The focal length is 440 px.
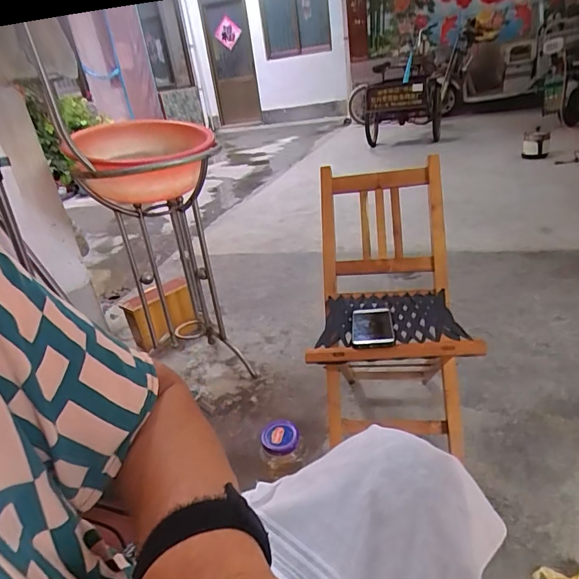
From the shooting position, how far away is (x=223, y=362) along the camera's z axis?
1352 mm

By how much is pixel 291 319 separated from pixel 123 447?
1.237 meters

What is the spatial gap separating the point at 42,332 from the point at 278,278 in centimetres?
162.5

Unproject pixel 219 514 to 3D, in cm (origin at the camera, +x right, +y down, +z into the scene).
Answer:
(-3.5, 11.3, 22.0)

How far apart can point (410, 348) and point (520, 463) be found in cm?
38.6

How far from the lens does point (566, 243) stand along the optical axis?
182.9cm

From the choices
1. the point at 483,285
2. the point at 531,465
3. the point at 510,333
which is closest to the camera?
the point at 531,465

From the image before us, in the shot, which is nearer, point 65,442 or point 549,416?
point 65,442

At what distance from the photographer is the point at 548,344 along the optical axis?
4.047 ft

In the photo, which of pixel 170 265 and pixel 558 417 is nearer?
pixel 558 417

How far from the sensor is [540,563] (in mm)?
734

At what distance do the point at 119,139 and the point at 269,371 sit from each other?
75.4 centimetres

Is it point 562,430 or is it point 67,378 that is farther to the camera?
point 562,430

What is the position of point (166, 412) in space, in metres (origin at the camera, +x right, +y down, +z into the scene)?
(-0.084, 0.085, 0.301)

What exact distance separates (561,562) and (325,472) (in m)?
0.587

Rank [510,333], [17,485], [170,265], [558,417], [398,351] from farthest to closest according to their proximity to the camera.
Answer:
[170,265], [510,333], [558,417], [398,351], [17,485]

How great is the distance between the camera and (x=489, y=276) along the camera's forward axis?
1629mm

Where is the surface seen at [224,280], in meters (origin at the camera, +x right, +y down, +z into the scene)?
(-0.281, -0.040, 1.892)

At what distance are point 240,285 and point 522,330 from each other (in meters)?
1.067

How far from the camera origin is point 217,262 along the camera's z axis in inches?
79.59

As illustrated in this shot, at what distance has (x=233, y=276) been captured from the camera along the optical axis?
191.6 cm

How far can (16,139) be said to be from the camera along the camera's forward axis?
1.107 metres

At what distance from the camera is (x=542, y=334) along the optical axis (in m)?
1.270
